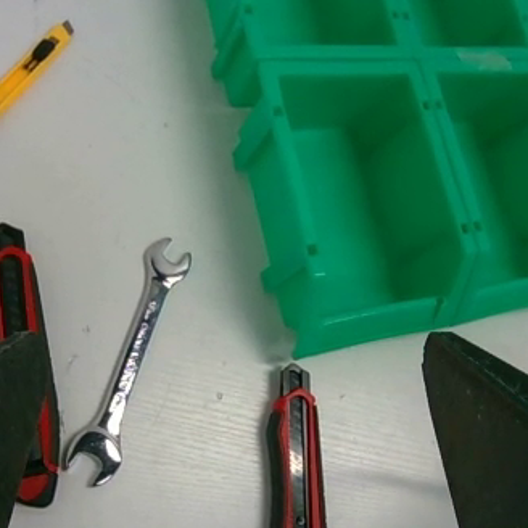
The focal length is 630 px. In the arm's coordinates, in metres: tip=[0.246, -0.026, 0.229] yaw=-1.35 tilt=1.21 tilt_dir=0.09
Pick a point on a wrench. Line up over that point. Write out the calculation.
Wrench: pixel (102, 440)
Going straight down, the gripper lands at: (114, 419)
Error right in the image ≈ -0.006 m
Error up in the image ≈ -0.012 m
Image right, in the arm's axes = (cos(yaw), sin(yaw)) = (cos(-1.35), sin(-1.35)) = (0.219, -0.976)
Image up, in the arm's axes = (-sin(yaw), cos(yaw)) = (0.976, 0.219)
Move = error right × image right + error up × image up = -0.006 × (0.219, -0.976) + (-0.012) × (0.976, 0.219) = (-0.013, 0.003) m
Target = tip + move = (0.246, -0.026) + (-0.013, 0.003) = (0.233, -0.023) m
Distance to move = √((-0.013)² + 0.003²) = 0.013 m
Already lined up (within 0.02 m)? 0.013 < 0.02, so yes
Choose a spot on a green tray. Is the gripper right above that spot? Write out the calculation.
Green tray: pixel (377, 16)
Going straight down, the gripper lands at: (114, 419)
Error right in the image ≈ 0.157 m
Error up in the image ≈ 0.273 m
Image right, in the arm's axes = (cos(yaw), sin(yaw)) = (cos(-1.35), sin(-1.35)) = (0.219, -0.976)
Image up, in the arm's axes = (-sin(yaw), cos(yaw)) = (0.976, 0.219)
Move = error right × image right + error up × image up = 0.157 × (0.219, -0.976) + 0.273 × (0.976, 0.219) = (0.301, -0.093) m
Target = tip + move = (0.246, -0.026) + (0.301, -0.093) = (0.547, -0.119) m
Distance to move = √(0.301² + (-0.093)²) = 0.315 m
Lined up (within 0.02 m)? 0.315 ≥ 0.02, so no
